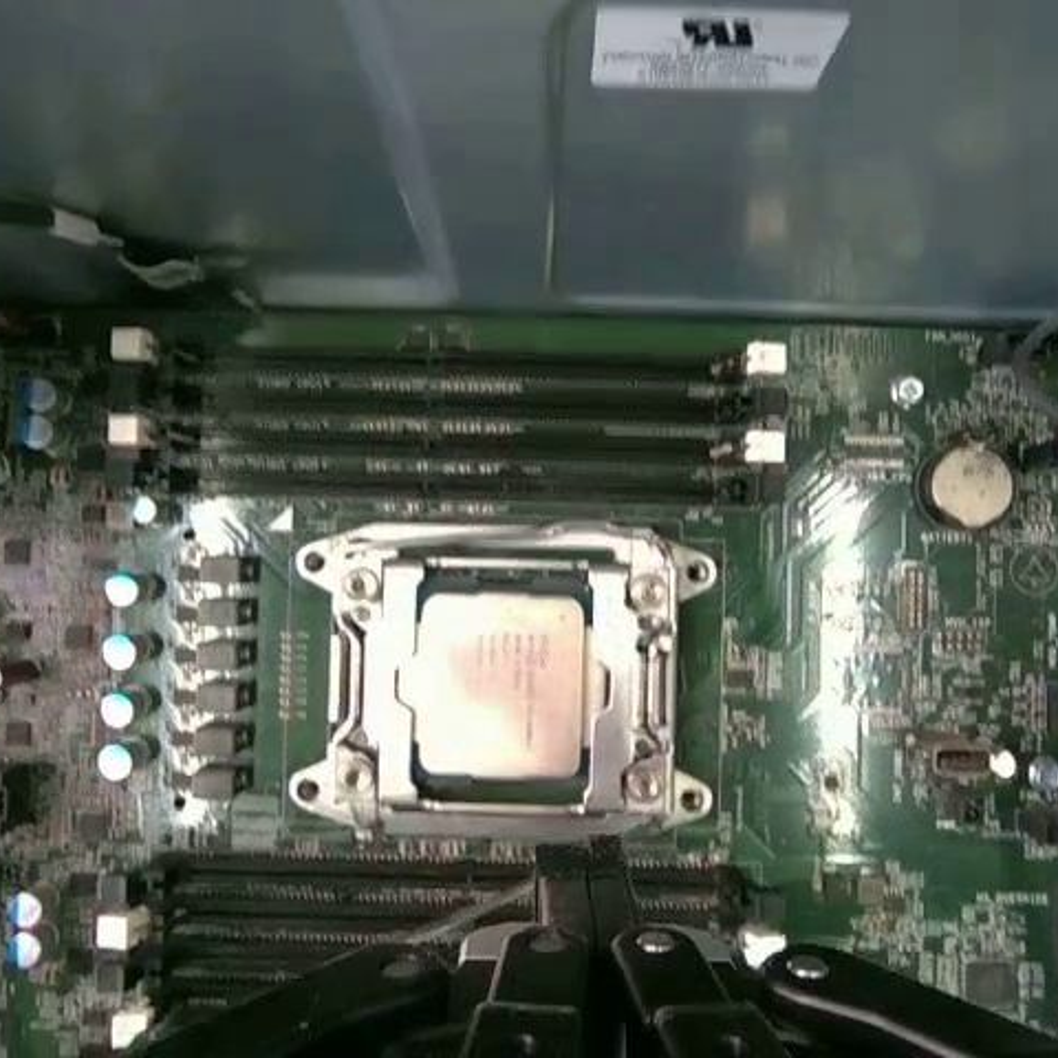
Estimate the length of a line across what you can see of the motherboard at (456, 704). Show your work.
Actual span ≈ 14.7 cm
Endpoints: (456, 318), (456, 920)
Span in the image = 920 - 318 = 602 px
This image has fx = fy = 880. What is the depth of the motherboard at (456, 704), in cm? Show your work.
Distance = focal length * actual span / span in the image = 880 * 14.7 / 602 = 21.5 cm
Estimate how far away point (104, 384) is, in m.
0.22
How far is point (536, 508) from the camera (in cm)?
21.5
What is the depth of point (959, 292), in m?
0.20
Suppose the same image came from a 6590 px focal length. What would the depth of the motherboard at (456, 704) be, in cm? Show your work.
Distance = focal length * actual span / span in the image = 6590 * 14.7 / 602 = 160.9 cm
